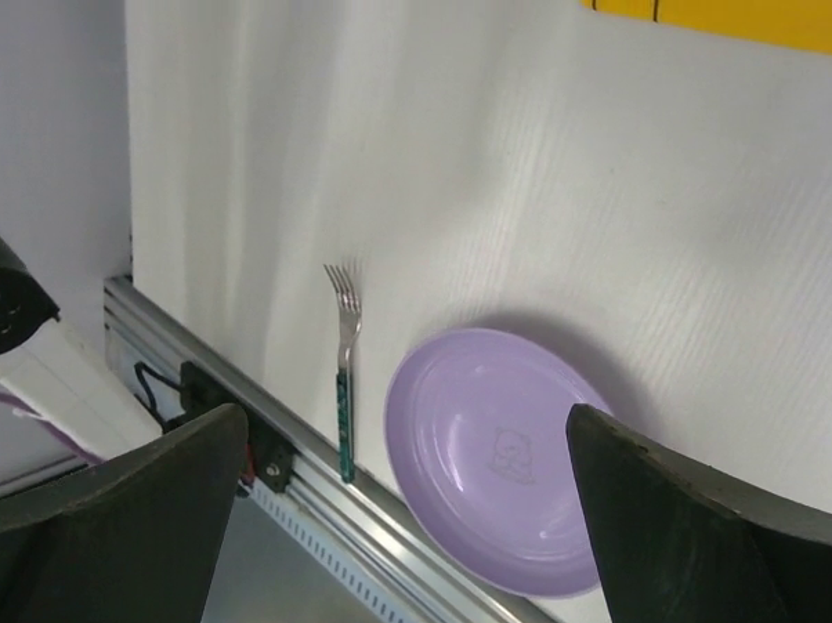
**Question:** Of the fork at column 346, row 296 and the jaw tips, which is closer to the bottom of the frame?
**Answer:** the jaw tips

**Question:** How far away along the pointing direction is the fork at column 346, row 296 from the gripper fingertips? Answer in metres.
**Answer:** 0.236m

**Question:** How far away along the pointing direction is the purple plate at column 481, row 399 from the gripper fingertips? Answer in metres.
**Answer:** 0.138m

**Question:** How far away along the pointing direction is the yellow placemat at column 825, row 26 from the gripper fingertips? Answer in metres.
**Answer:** 0.166m

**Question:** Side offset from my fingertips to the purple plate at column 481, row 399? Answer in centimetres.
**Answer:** right: 5.0cm

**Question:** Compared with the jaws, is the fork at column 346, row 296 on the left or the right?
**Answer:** left

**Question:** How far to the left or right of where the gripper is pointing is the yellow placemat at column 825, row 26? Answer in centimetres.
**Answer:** right: 17.7cm

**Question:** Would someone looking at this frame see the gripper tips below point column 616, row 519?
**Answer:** no

